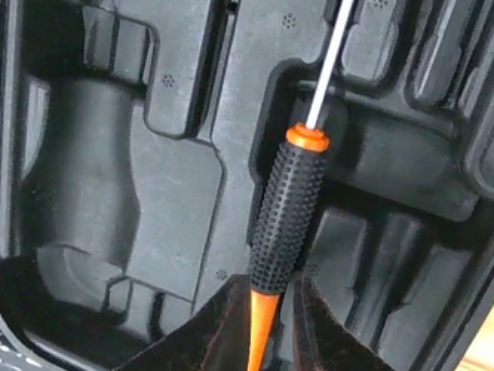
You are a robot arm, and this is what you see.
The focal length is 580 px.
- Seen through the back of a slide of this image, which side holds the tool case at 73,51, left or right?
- Right.
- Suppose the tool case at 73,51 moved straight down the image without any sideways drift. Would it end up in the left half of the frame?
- Yes.
